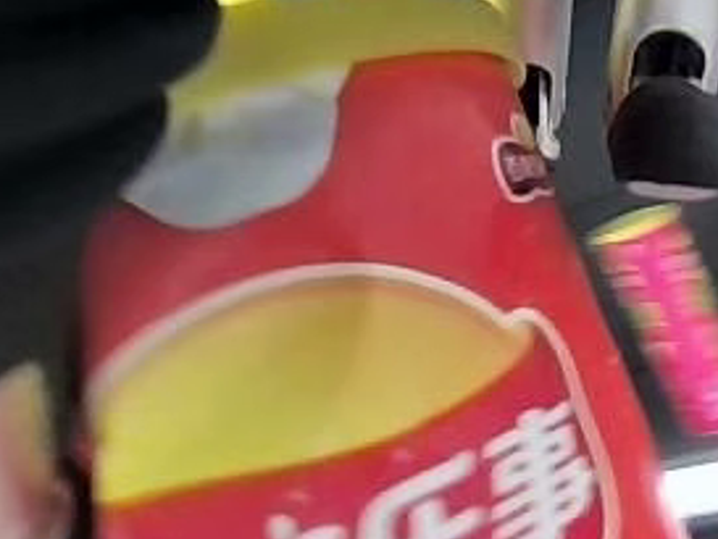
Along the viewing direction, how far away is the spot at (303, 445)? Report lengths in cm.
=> around 8.3 cm
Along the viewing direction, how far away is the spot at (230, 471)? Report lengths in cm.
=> around 8.6 cm
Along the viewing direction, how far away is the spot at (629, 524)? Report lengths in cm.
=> around 9.0 cm
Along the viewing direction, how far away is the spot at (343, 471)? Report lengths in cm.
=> around 8.3 cm
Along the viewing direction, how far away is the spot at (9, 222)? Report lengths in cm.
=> around 7.0 cm
